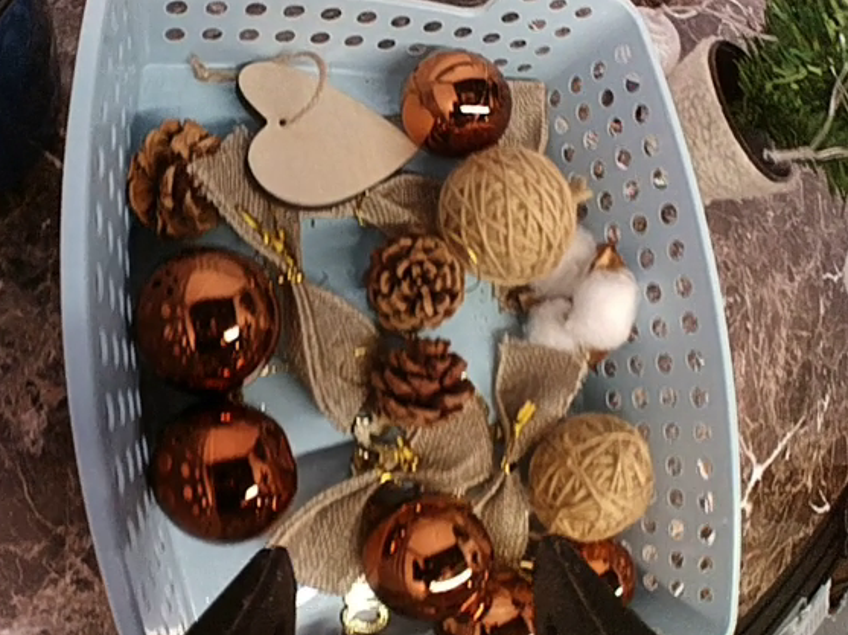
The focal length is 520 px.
Measuring how far the cotton boll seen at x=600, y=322 is from the little pinecone seen at x=420, y=382, with the tape's end hooked on the little pinecone seen at x=420, y=382, which way does the tape run across the photo: left or right?
right
Suppose the picture is reflected across a vertical line. Would the wooden heart then sit to the left or right of the cotton boll?
right
Using top-left origin pixel coordinates, which of the wooden heart or the bigger pinecone seen at x=417, y=291 has the maximum vertical coordinate?
the bigger pinecone
